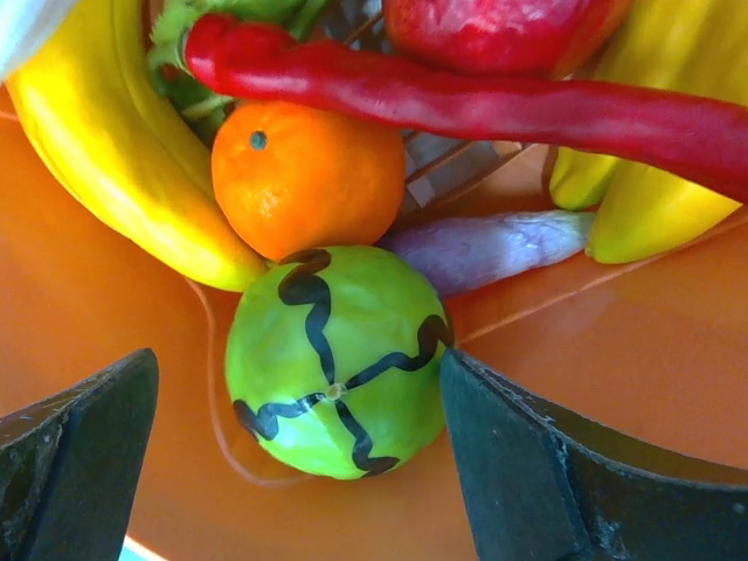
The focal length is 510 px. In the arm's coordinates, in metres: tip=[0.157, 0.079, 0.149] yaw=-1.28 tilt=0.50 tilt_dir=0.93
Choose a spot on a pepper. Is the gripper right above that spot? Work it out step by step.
Pepper: pixel (699, 137)
Where the gripper would land: (298, 353)
Error right in the picture ≈ 0.088 m
Error up in the picture ≈ 0.065 m
Picture right, in the arm's axes = (cos(yaw), sin(yaw)) = (cos(-1.28), sin(-1.28)) = (0.287, -0.958)
Picture up, in the arm's axes = (-sin(yaw), cos(yaw)) = (0.958, 0.287)
Move = error right * picture right + error up * picture up = 0.088 * (0.287, -0.958) + 0.065 * (0.958, 0.287) = (0.088, -0.066) m
Target = tip + move = (0.157, 0.079) + (0.088, -0.066) = (0.245, 0.013) m
Distance to move = sqrt(0.088^2 + (-0.066)^2) = 0.110 m
Lined up (within 0.02 m)? 0.110 >= 0.02, so no
